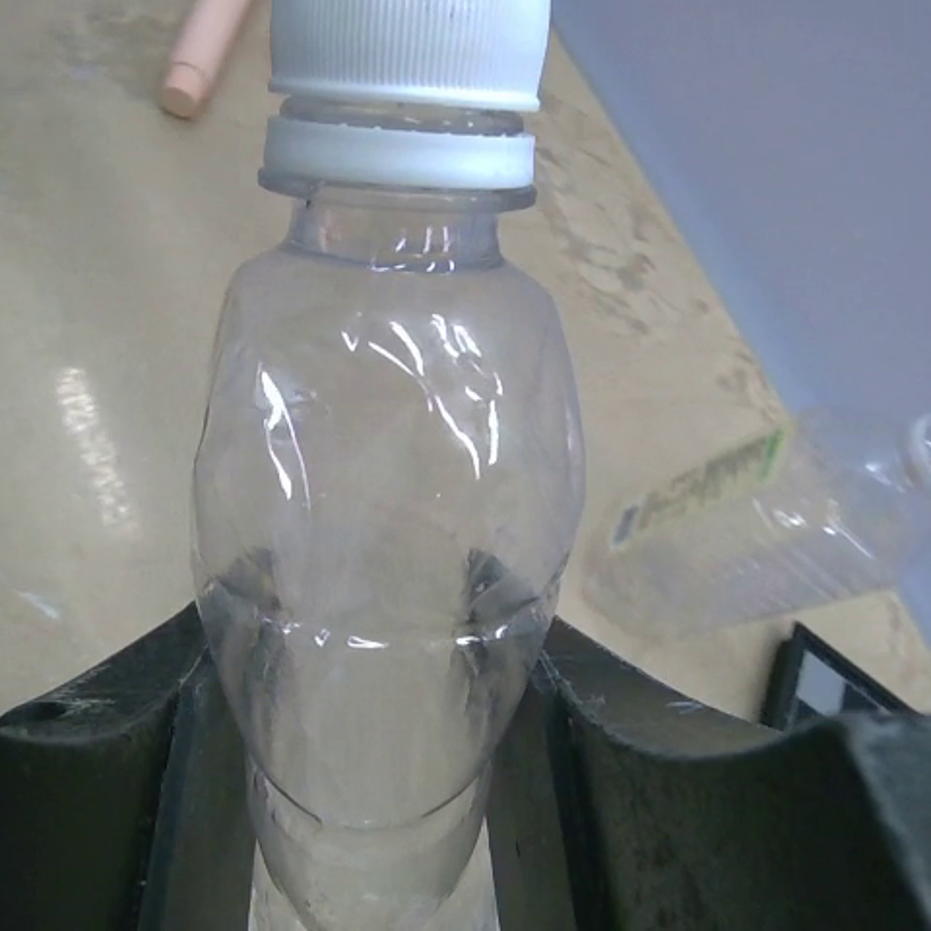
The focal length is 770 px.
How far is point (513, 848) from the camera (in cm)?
9.3
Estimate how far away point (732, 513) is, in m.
0.389
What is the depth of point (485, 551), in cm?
8.5
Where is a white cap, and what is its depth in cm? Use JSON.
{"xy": [452, 53], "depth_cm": 7.2}
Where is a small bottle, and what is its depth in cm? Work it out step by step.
Location: (811, 514)
Edge pixels: (766, 434), (810, 605)
Size in the image = sqrt((810 - 766)^2 + (605 - 434)^2) = 177 px
Physical size: about 9.0 cm
Depth = focal length * physical size / size in the image = 770 * 9.0 / 177 = 39.2 cm
